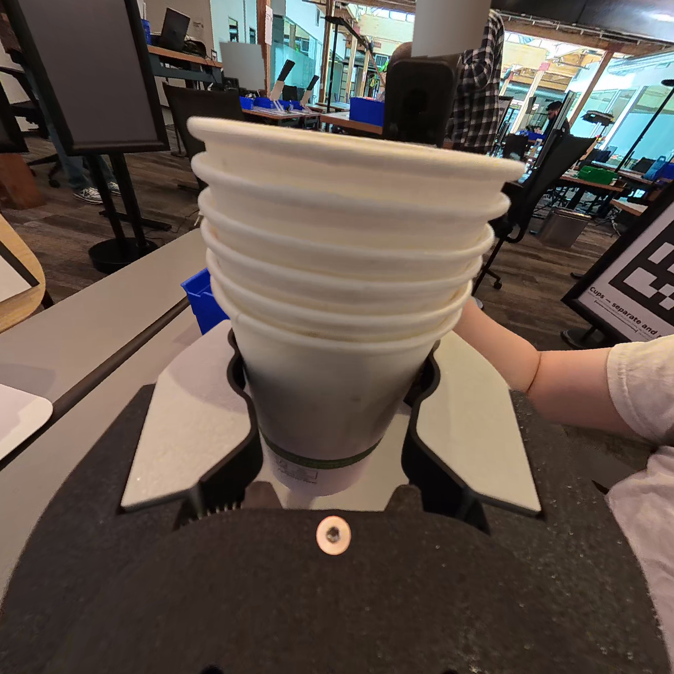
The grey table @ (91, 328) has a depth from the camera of 0.433 metres.
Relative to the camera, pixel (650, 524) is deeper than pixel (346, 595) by 0.244 metres.
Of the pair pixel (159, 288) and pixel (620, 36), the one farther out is pixel (620, 36).
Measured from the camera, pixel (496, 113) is 1.780 metres away.
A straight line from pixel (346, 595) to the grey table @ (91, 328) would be 0.545 metres long.
